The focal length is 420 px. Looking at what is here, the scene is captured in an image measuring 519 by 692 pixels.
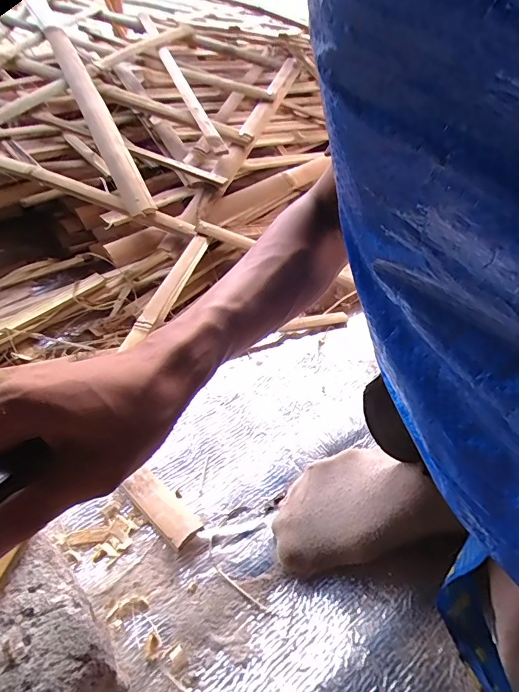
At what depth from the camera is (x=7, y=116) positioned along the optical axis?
2.005ft

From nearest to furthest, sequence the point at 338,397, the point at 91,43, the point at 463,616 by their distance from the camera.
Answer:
the point at 463,616, the point at 338,397, the point at 91,43

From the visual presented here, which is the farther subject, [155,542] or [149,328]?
[149,328]

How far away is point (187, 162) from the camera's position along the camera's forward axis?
2.109 feet

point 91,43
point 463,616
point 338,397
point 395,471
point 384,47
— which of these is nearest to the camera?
point 384,47

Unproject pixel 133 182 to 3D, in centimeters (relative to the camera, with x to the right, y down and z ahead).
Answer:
(-16.6, -21.6, 55.6)

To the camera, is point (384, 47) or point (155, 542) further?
point (155, 542)

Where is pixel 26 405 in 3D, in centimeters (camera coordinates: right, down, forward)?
(-10.8, 2.7, 19.4)

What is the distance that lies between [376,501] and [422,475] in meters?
0.044

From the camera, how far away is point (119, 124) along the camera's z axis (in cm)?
69.3

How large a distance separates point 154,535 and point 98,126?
1.759 ft

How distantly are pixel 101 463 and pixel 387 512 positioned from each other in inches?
9.59

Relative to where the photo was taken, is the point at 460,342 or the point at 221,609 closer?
the point at 460,342

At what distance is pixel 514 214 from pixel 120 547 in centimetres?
36.3

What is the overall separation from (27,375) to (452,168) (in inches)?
8.06

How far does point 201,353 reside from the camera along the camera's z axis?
25.6 cm

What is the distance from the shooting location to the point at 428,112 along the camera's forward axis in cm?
15.0

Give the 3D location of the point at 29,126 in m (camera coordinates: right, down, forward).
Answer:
(-0.369, -0.352, 0.676)

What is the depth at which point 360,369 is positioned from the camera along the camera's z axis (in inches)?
20.08

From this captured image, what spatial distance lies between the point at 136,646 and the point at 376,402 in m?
0.258

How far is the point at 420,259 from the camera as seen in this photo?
0.189 m

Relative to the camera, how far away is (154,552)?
352 millimetres

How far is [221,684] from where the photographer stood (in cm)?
29.5
